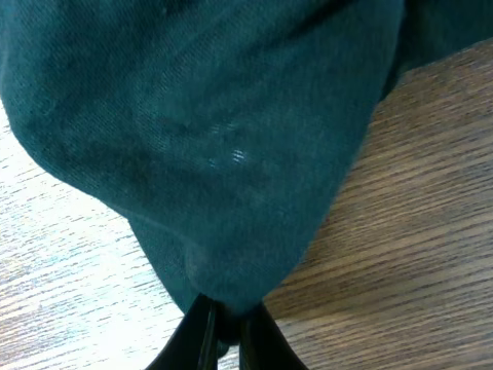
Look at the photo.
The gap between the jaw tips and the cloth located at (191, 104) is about 56 millimeters.
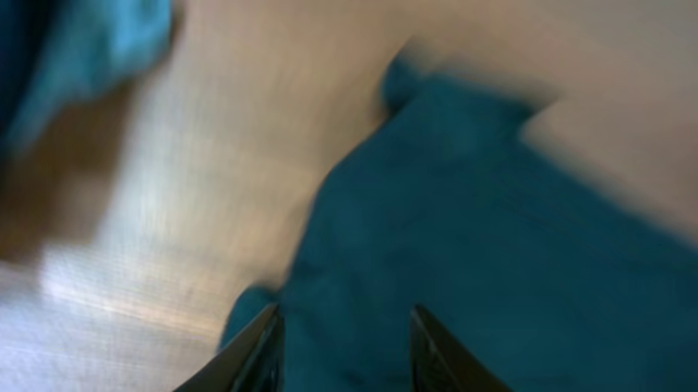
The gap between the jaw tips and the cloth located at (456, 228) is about 232 millimeters.
